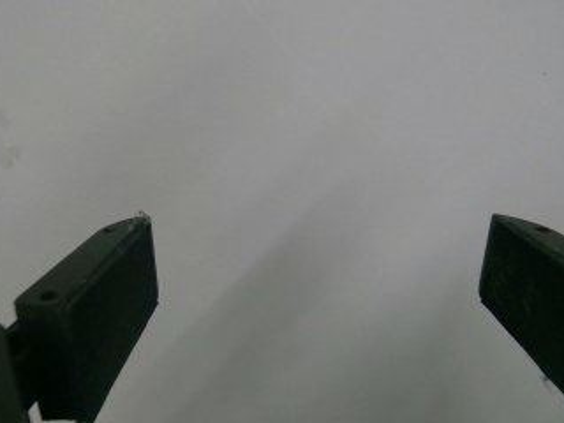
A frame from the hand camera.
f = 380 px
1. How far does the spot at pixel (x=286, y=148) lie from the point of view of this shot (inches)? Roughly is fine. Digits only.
7
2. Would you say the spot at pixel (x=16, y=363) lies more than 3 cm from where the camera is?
yep
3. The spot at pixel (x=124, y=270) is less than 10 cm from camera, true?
yep
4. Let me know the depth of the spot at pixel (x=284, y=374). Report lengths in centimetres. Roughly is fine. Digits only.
14
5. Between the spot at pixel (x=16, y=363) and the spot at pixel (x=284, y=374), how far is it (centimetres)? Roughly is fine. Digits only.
10
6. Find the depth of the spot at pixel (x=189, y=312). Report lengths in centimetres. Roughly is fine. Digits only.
16
